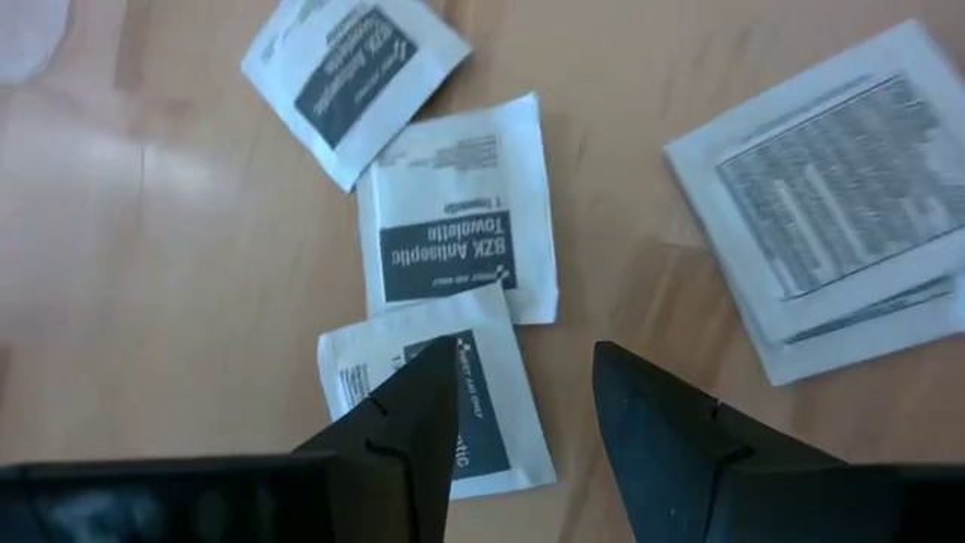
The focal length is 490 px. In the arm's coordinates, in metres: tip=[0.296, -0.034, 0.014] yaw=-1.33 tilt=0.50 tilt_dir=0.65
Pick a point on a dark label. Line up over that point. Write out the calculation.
Dark label: pixel (477, 414)
Where the gripper would land: (539, 357)
Offset right in the picture ≈ -0.016 m
Offset up in the picture ≈ -0.015 m
Picture right, in the arm's axes = (cos(yaw), sin(yaw)) = (cos(-1.33), sin(-1.33)) = (0.238, -0.971)
Picture up, in the arm's axes = (-sin(yaw), cos(yaw)) = (0.971, 0.238)
Move = offset right × picture right + offset up × picture up = -0.016 × (0.238, -0.971) + (-0.015) × (0.971, 0.238) = (-0.018, 0.012) m
New position = tip + move = (0.296, -0.034) + (-0.018, 0.012) = (0.278, -0.022) m
Length of the move = √((-0.018)² + 0.012²) = 0.022 m
Lined up already (within 0.02 m)? 0.022 ≥ 0.02, so no
